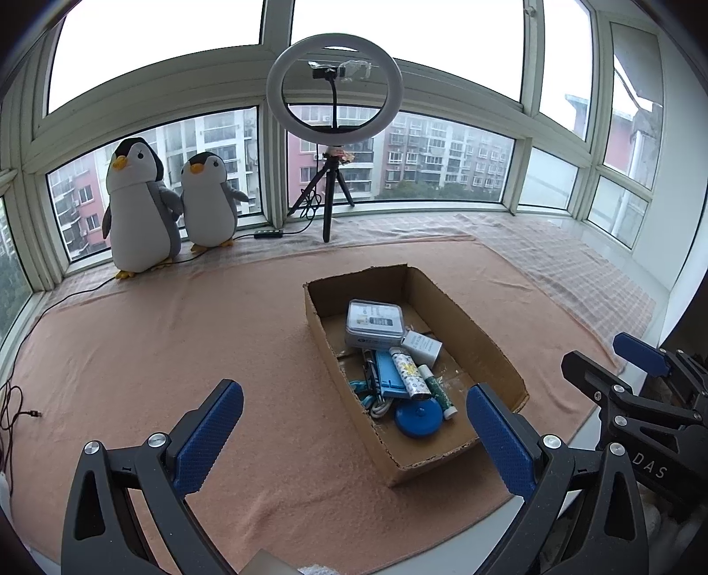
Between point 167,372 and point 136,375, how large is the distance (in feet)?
0.183

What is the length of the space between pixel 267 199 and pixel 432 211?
51.3 cm

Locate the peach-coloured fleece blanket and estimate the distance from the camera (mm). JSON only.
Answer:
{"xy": [177, 336], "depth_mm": 341}

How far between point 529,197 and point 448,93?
2.424ft

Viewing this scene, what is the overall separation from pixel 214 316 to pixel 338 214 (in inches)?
17.90

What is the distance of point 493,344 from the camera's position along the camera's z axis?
11.16 inches

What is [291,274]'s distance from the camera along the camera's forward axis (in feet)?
1.586

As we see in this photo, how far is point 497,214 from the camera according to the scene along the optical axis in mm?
910

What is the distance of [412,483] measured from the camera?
0.708ft

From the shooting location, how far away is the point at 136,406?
240 mm

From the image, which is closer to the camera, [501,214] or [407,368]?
[407,368]

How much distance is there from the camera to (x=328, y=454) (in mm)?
238

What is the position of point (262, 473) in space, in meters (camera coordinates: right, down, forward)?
(-0.090, 0.166, 0.214)

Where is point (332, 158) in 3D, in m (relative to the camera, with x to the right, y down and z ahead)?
(-0.050, -0.318, 0.544)

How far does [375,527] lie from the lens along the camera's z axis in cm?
18.0

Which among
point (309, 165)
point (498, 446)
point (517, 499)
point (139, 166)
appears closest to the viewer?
point (498, 446)

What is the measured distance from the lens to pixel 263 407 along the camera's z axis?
0.274 meters

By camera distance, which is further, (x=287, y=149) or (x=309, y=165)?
(x=309, y=165)
